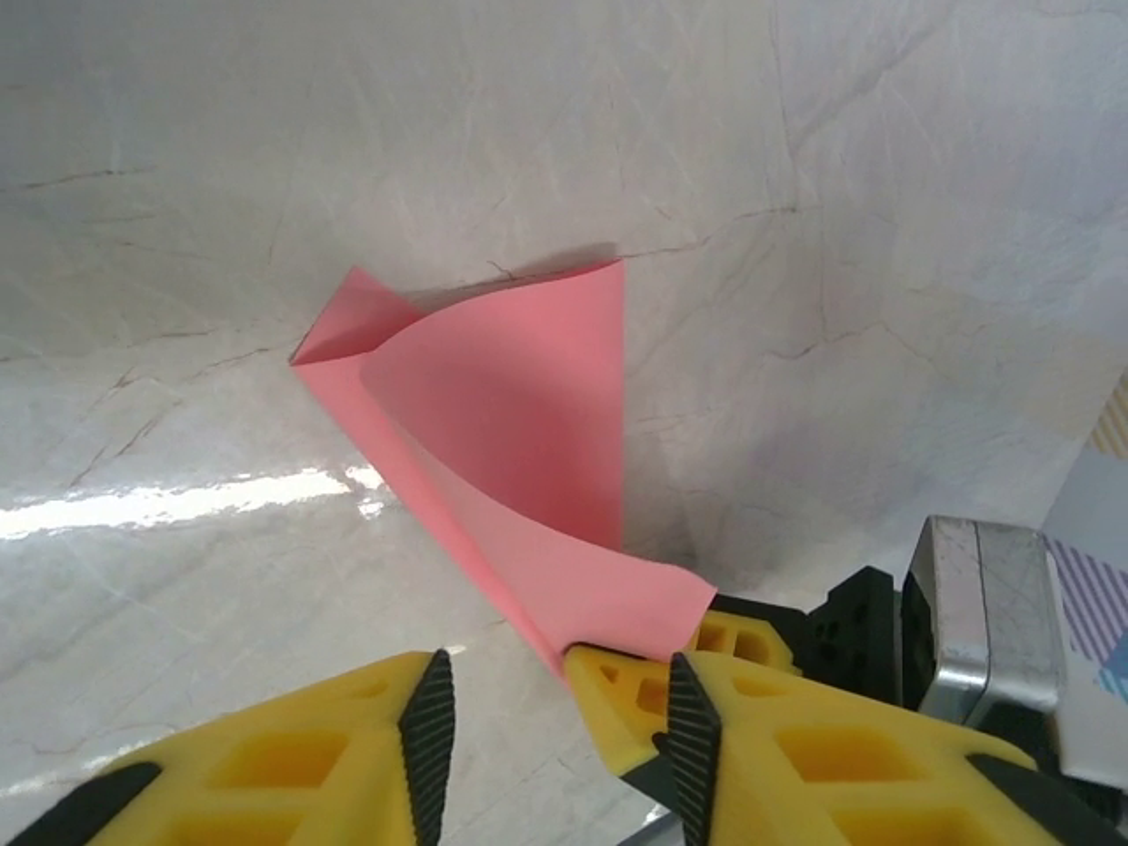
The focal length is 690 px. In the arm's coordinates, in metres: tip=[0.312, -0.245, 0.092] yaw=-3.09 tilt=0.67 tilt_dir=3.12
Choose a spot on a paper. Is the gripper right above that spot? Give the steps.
Paper: pixel (483, 404)
Where the gripper would land: (339, 464)
Offset right in the picture ≈ 0.034 m
Offset up in the picture ≈ 0.003 m
Picture right, in the arm's axes = (cos(yaw), sin(yaw)) = (cos(-3.09), sin(-3.09)) = (-0.999, -0.052)
Picture up, in the arm's axes = (-sin(yaw), cos(yaw)) = (0.052, -0.999)
Move = offset right × picture right + offset up × picture up = 0.034 × (-0.999, -0.052) + 0.003 × (0.052, -0.999) = (-0.034, -0.005) m
New position = tip + move = (0.312, -0.245) + (-0.034, -0.005) = (0.278, -0.250) m
Length of the move = √((-0.034)² + (-0.005)²) = 0.034 m
Lined up (within 0.02 m)? 0.034 ≥ 0.02, so no
